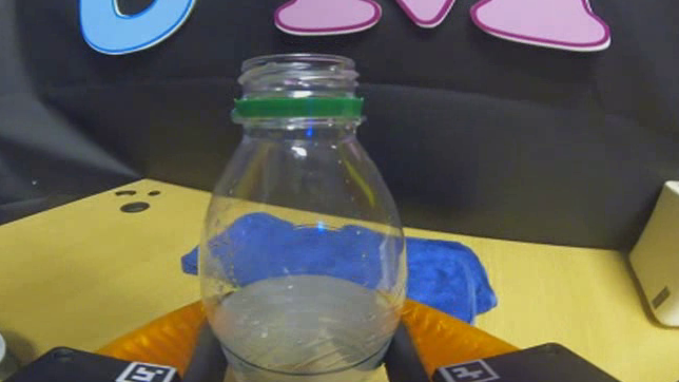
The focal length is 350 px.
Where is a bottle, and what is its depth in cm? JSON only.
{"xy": [304, 272], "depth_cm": 8.7}
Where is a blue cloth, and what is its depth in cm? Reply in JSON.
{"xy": [266, 249], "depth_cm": 8.7}
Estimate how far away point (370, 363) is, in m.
0.099
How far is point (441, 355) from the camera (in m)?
0.089
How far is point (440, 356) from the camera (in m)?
0.089
